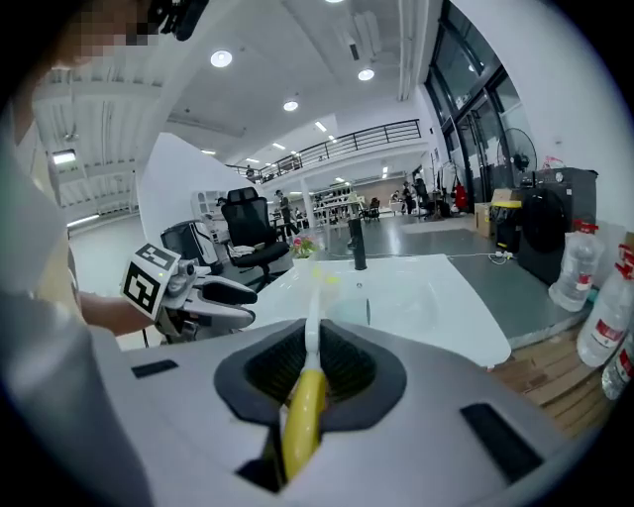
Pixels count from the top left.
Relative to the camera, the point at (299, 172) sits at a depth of 229.4 inches.
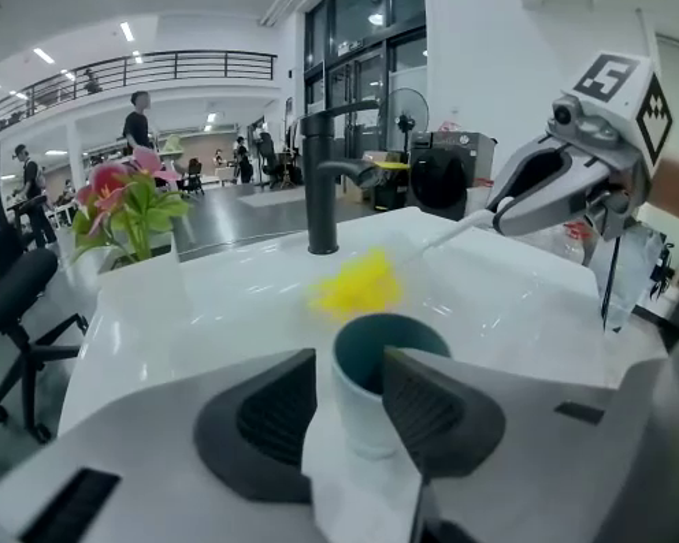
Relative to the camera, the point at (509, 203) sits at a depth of 5.2 inches.
